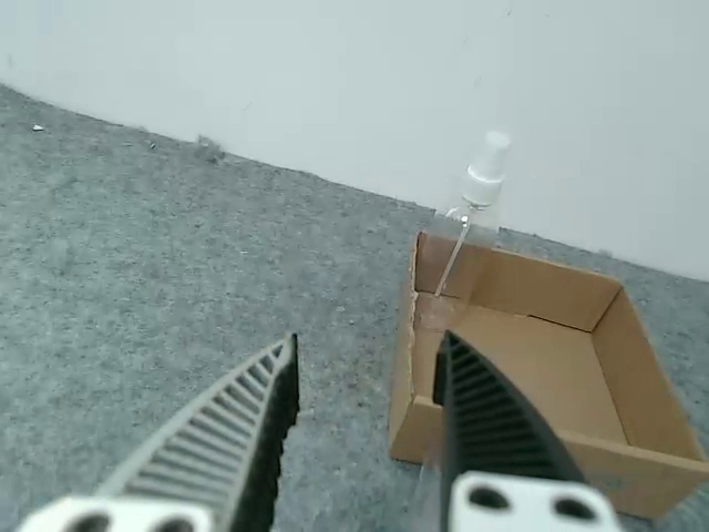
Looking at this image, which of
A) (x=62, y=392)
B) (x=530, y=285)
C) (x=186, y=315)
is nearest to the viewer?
(x=62, y=392)

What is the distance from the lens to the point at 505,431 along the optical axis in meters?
0.097

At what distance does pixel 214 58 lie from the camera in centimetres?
44.7

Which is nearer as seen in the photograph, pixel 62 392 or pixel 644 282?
pixel 62 392

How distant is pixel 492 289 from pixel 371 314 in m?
0.095

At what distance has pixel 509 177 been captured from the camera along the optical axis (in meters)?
0.470

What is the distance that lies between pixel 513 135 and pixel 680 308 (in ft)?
0.713

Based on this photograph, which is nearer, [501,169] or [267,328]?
[501,169]

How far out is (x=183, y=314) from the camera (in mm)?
322

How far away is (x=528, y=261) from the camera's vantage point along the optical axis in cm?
35.8

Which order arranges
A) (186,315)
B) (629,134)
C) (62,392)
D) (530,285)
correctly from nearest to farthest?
1. (62,392)
2. (186,315)
3. (530,285)
4. (629,134)

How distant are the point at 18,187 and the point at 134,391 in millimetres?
222

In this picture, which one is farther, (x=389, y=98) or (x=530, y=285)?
(x=389, y=98)

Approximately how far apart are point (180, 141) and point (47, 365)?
0.927ft

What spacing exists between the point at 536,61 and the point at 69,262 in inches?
15.12

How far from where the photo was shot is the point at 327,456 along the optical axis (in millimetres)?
266

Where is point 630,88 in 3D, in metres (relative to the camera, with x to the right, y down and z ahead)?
(0.227, -0.147, 0.408)

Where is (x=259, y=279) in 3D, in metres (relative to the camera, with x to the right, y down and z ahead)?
(-0.067, 0.008, 0.361)

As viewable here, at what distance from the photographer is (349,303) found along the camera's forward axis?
1.189ft

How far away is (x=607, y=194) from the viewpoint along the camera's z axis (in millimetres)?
464

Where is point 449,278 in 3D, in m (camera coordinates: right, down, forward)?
(0.068, 0.007, 0.348)

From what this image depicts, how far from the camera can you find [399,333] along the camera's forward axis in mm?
326

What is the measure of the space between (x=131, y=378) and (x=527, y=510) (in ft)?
0.828
